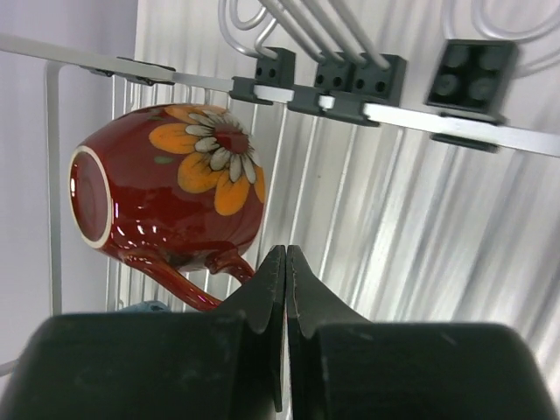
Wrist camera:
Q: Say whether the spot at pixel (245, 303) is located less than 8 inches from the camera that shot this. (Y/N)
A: Y
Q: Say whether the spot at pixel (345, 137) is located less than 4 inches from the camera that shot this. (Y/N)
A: N
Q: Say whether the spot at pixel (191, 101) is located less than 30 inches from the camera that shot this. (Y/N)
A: Y
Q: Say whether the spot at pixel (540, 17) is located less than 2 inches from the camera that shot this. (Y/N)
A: N
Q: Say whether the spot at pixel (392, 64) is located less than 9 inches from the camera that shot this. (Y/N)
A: Y
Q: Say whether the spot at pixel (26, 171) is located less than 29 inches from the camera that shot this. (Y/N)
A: Y
